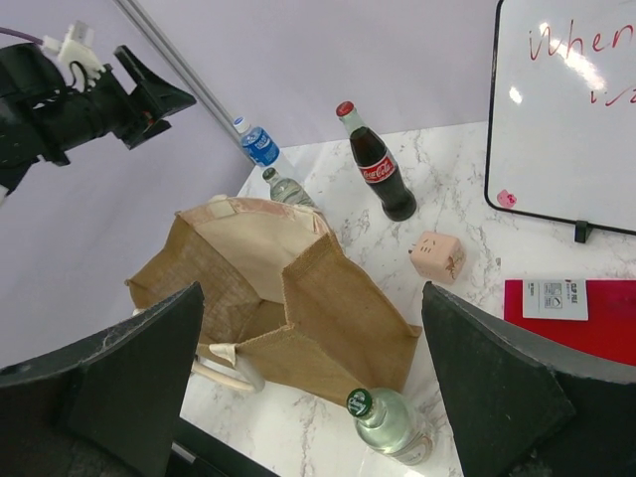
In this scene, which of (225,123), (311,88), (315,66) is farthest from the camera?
(225,123)

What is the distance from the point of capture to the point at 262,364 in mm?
430

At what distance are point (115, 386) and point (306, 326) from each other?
0.315 m

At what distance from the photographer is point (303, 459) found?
1.783 feet

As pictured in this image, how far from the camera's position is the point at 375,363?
1.687 ft

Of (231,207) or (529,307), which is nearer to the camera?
(529,307)

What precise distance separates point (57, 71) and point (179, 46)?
0.523m

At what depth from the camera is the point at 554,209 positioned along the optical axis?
1.760 feet

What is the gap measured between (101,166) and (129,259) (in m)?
0.217

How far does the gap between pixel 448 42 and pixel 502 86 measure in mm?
181

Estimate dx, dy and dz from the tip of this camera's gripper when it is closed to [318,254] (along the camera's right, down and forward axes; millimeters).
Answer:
(4, -4, 264)

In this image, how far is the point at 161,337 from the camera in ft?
0.359

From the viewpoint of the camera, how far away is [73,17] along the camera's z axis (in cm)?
77.5

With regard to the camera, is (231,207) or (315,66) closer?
(231,207)

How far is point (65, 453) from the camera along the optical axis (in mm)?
68

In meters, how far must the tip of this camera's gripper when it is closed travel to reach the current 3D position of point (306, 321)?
0.256

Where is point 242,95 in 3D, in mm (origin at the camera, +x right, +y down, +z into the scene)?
(-184, -361, 976)

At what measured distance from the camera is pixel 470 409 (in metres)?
0.104

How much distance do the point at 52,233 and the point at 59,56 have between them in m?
0.405

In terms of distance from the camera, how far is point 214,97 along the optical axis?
1.020 meters

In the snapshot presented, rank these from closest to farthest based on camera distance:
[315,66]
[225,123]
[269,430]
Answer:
[269,430]
[315,66]
[225,123]

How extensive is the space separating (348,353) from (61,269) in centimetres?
65.0

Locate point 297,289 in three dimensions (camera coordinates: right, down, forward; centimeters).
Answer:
(-2.0, 5.4, 41.5)

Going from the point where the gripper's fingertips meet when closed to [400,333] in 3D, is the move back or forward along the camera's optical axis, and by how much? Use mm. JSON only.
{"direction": "forward", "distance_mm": 390}

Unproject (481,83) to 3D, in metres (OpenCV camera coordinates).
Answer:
(0.298, -0.280, 0.695)

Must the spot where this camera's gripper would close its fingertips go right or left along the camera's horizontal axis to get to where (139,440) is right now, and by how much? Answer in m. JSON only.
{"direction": "left", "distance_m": 0.042}

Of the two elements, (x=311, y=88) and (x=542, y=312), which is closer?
(x=542, y=312)
